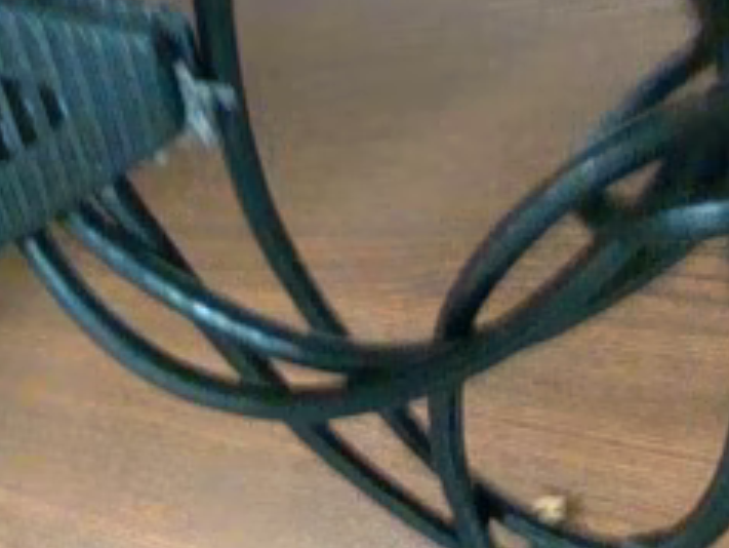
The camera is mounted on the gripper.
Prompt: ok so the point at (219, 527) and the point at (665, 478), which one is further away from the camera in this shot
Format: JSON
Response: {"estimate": "point at (219, 527)"}

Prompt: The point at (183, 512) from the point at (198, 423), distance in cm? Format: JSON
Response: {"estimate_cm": 5.7}

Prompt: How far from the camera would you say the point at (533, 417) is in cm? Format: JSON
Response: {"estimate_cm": 46.1}

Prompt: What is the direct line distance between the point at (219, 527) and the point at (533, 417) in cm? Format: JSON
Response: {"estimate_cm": 20.0}

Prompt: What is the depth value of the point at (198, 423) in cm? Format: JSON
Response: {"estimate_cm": 60.5}

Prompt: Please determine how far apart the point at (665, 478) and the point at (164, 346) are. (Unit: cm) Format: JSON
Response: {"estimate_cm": 36.5}

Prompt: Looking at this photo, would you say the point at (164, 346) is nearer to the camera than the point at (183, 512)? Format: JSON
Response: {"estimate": false}

